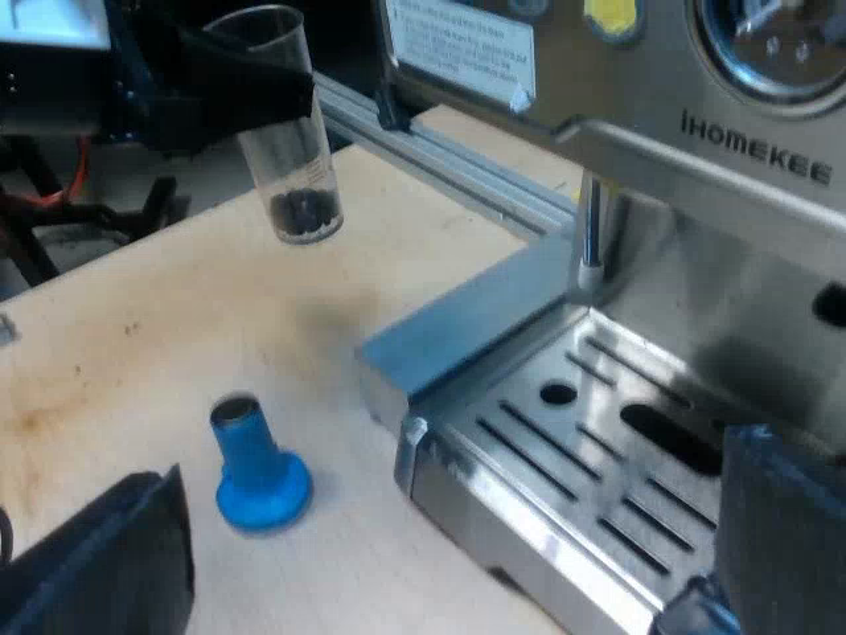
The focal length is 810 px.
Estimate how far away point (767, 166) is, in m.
0.181
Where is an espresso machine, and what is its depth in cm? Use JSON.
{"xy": [688, 146], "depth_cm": 19.6}
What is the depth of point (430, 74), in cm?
26.4
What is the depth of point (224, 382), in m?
0.517
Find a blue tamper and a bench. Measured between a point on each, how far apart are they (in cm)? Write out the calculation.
Blue tamper: pixel (258, 470), depth: about 41.2 cm
Bench: pixel (159, 331), depth: about 56.4 cm
Offset in the image plane: about 12.4 cm
Depth offset = 56.4 - 41.2 = 15.2 cm
Distance = sqrt(offset in the image plane^2 + depth offset^2) = sqrt(12.4^2 + 15.2^2) = 19.6 cm
